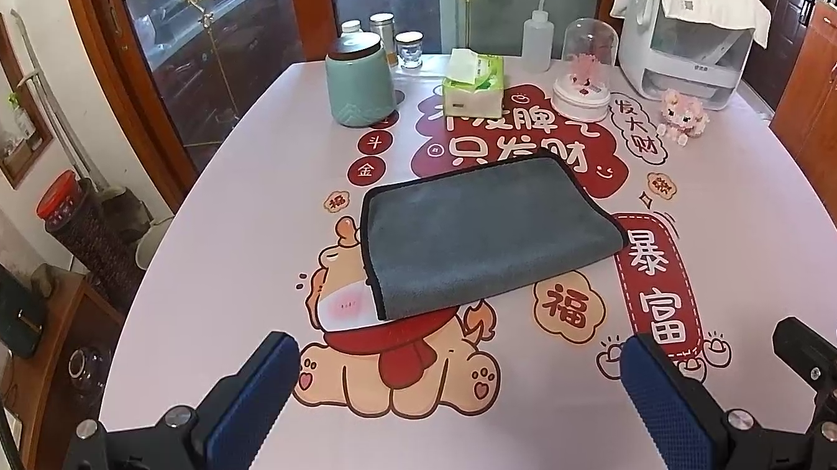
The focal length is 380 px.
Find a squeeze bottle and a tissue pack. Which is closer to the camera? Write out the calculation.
Squeeze bottle: at (535, 40), depth: about 69.9 cm
Tissue pack: at (473, 86), depth: about 58.8 cm
Depths: 58.8 < 69.9
Closer to the camera: tissue pack
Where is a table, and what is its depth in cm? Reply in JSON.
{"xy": [768, 241], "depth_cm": 44.7}
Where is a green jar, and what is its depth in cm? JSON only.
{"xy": [358, 80], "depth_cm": 55.3}
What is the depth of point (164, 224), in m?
1.273
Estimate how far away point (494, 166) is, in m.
0.530
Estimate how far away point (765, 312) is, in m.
0.373
